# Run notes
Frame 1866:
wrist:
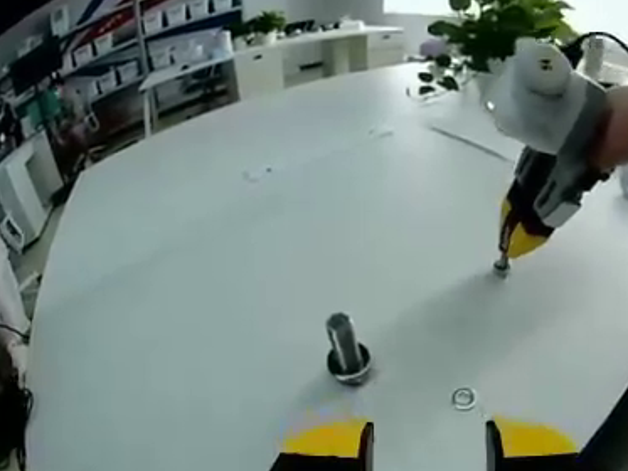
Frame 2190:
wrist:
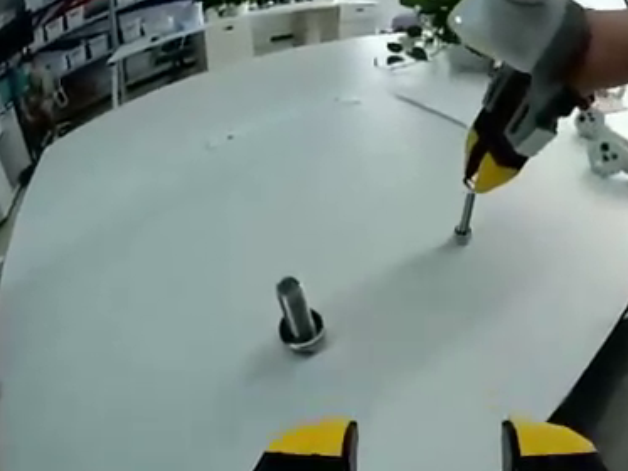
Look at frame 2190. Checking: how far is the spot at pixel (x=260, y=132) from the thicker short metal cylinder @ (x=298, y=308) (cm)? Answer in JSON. {"value_cm": 42.7}
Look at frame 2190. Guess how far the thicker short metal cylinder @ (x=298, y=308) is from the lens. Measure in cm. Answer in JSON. {"value_cm": 24.8}
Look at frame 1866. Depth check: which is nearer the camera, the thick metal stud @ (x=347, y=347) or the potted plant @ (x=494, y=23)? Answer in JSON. {"value": "thick metal stud"}
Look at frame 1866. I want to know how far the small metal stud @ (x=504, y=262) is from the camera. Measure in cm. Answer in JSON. {"value_cm": 32.6}
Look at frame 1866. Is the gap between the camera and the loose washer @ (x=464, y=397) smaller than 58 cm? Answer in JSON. {"value": true}
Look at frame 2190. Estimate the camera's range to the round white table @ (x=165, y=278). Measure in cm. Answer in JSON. {"value_cm": 36.5}
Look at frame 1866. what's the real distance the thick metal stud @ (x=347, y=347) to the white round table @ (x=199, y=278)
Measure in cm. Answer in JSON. {"value_cm": 24.4}
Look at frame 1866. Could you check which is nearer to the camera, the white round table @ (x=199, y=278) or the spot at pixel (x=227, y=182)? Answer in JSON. {"value": "white round table @ (x=199, y=278)"}
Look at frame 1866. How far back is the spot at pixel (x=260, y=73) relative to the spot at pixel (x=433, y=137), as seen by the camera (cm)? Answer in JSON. {"value_cm": 225.1}
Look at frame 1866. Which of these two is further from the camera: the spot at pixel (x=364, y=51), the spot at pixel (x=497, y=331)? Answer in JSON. {"value": "spot at pixel (x=364, y=51)"}
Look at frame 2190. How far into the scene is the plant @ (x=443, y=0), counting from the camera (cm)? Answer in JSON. {"value_cm": 74.5}
